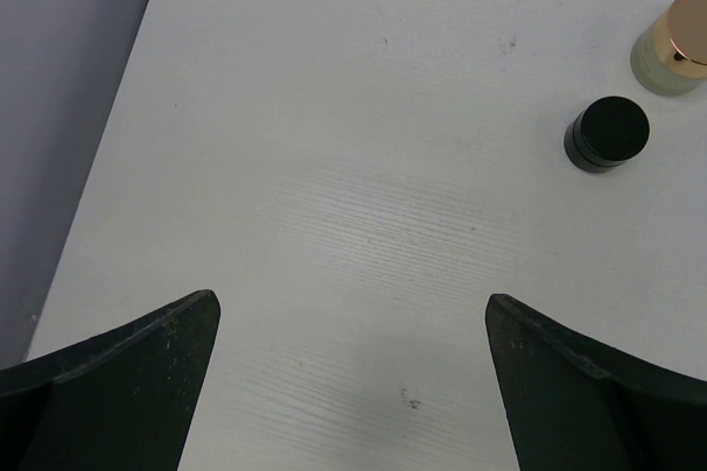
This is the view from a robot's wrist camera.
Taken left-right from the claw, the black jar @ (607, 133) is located 16.1 cm to the right.
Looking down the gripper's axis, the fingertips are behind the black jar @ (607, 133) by 16.6 cm.
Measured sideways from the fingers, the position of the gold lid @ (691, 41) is 20.9 cm to the right.
